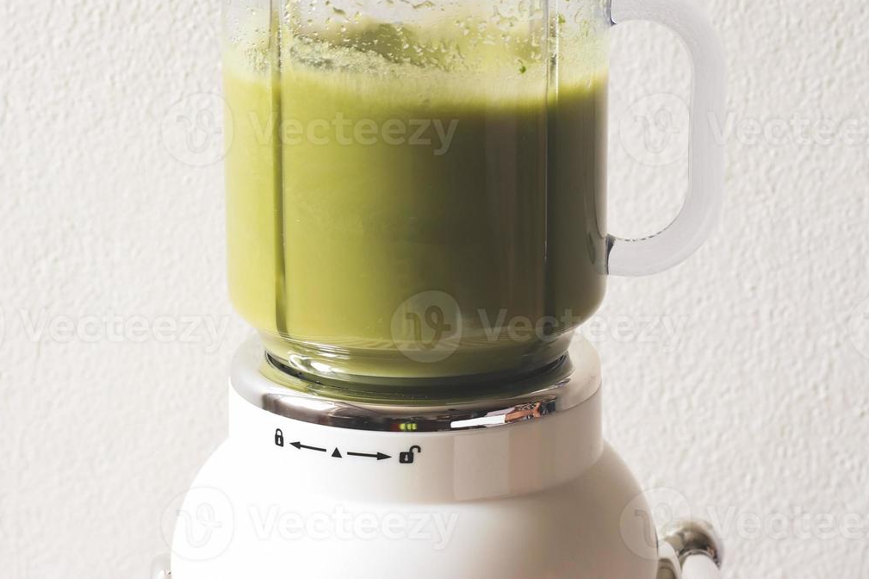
Prompt: How far does the chrome ring at column 414, row 411 sit from the jar handle at column 698, row 130?
Response: 13.3 cm.

Prompt: At what distance from the camera does the chrome ring at column 414, row 411 appear?
Response: 62.2 cm.

Prompt: For this image, determine the depth of the jar handle at column 698, row 130.
Response: 66.7 cm.

Prompt: Quick one: depth of pixel column 481, row 3?
Response: 61.2 cm.

